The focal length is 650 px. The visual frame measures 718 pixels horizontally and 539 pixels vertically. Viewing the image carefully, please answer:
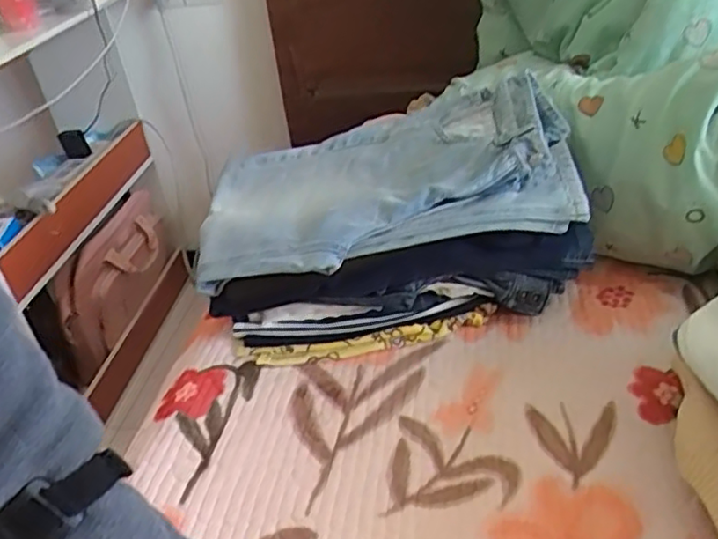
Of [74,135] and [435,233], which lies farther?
[74,135]

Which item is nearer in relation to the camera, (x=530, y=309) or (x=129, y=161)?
(x=530, y=309)

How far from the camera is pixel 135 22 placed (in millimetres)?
1360

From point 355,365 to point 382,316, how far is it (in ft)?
0.25

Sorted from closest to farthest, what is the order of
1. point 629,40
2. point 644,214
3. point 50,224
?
point 644,214 → point 629,40 → point 50,224

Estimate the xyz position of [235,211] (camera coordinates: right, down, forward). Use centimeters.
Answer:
(-16.9, -7.9, 89.6)

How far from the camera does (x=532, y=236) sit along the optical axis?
0.80m

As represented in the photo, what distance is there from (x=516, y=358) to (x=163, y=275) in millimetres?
1060

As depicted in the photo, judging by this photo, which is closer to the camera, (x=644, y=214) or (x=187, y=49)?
(x=644, y=214)

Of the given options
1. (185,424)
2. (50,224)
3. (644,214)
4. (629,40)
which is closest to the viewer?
(185,424)

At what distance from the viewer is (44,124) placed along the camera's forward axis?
1.43 metres

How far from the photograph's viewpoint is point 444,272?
81.7cm

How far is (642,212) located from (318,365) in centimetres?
46.8

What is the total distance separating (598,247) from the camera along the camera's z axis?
951 mm

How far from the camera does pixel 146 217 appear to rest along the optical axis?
4.843 feet

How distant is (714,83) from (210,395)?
29.47 inches

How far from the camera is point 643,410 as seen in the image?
28.81 inches

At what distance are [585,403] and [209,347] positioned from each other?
1.563 ft

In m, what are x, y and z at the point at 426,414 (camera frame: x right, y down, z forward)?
(0.076, 0.164, 0.739)

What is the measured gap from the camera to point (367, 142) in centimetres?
93.8

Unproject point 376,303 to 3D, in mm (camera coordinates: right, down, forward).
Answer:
(22, 44, 845)

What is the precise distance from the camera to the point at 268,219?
2.794 feet

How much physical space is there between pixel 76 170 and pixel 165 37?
0.33 m
